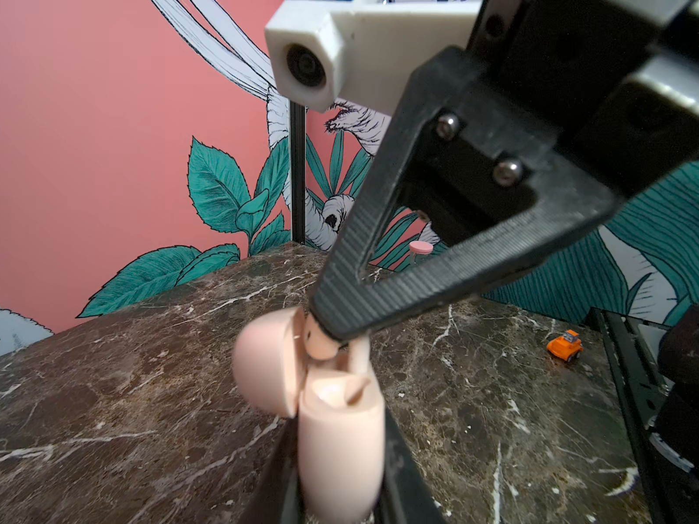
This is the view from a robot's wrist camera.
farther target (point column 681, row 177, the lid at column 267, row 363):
point column 681, row 177
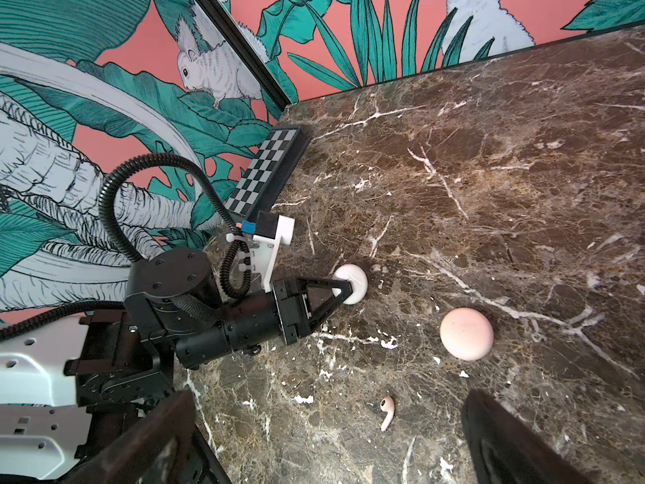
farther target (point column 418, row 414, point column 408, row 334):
point column 408, row 334
